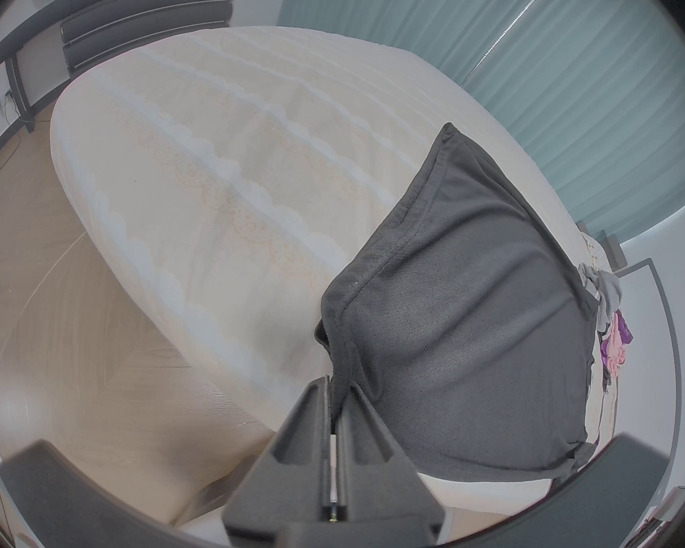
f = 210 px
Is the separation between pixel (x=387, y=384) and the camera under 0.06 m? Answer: no
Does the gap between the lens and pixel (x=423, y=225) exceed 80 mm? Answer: yes
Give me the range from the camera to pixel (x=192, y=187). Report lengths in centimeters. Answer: It's roughly 10.6 cm from the lens.
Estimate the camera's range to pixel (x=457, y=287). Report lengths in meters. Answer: 0.148 m, roughly.
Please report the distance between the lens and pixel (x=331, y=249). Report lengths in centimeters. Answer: Estimated at 12.9 cm.
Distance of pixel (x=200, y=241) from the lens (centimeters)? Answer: I'd estimate 10.0 cm.
